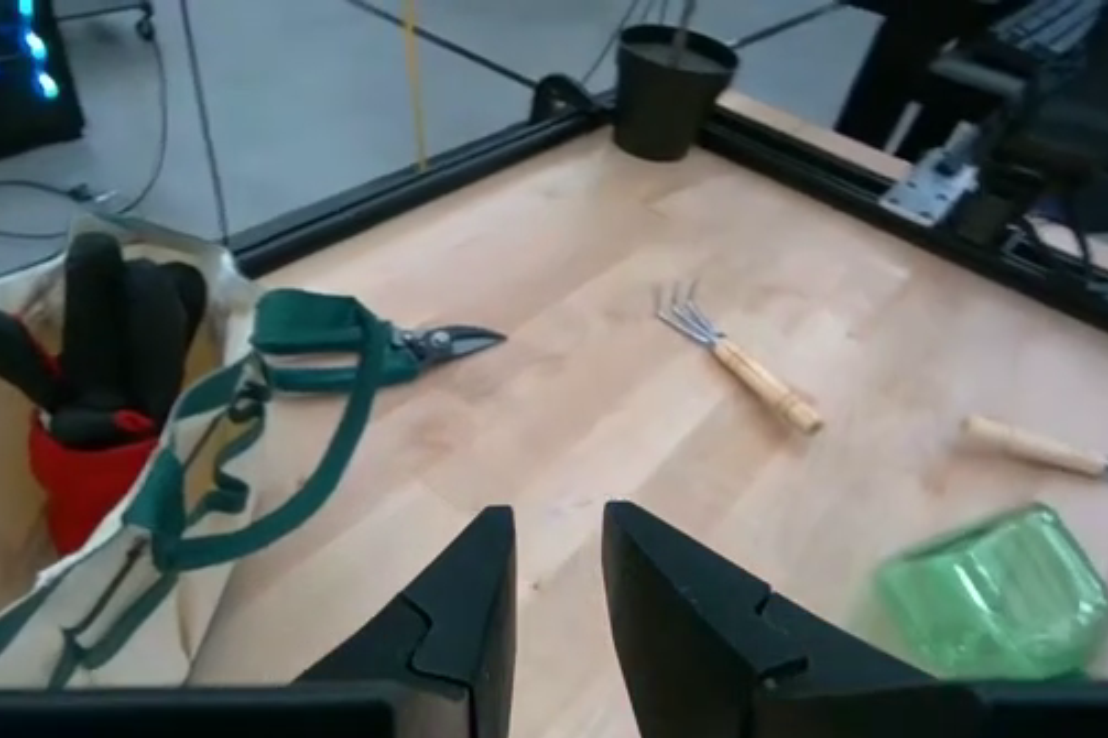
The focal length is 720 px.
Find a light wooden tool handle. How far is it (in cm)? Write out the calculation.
Pixel: (1001, 437)
Opposite edges: (962, 424), (1105, 470)
Apparent size = √((1105 − 962)² + (470 − 424)²) = 150 px
Physical size ≈ 10.0 cm
Depth = focal length × physical size ÷ apparent size = 720 × 10.0 ÷ 150 = 48.0 cm
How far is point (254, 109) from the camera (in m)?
2.597
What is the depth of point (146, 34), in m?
2.877
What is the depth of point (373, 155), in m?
2.474
